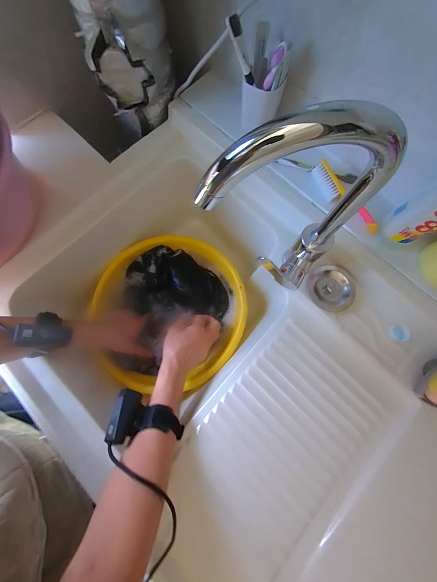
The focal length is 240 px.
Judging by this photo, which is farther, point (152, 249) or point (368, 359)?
point (152, 249)

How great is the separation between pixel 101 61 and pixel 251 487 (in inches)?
29.28

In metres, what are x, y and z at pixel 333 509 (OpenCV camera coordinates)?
(0.175, 0.331, 0.380)

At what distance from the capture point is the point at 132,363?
526mm

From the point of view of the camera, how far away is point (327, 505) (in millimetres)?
382

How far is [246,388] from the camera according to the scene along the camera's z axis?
0.42 metres

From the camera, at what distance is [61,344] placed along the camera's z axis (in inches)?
14.22

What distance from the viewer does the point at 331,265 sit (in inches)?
17.31

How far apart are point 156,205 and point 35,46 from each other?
1.238 ft

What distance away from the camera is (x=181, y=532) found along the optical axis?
15.22 inches

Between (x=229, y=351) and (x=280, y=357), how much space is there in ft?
0.36

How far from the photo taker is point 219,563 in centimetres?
37.2

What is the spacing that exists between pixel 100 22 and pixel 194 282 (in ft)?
1.53

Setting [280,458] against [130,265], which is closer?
[280,458]

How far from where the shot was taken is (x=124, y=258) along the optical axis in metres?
0.57

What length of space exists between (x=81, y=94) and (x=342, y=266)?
2.365 ft

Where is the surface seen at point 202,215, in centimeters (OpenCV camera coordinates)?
(-4.3, -19.4, 58.6)

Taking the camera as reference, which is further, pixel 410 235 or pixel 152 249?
pixel 152 249

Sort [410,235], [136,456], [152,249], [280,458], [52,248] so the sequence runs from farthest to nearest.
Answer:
[152,249]
[52,248]
[280,458]
[410,235]
[136,456]

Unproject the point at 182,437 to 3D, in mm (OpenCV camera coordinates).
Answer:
(-59, 232, 389)

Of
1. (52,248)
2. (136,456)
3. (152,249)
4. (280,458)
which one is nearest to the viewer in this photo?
(136,456)

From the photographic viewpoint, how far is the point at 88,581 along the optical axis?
24.0 centimetres

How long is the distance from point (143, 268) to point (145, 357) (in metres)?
0.21
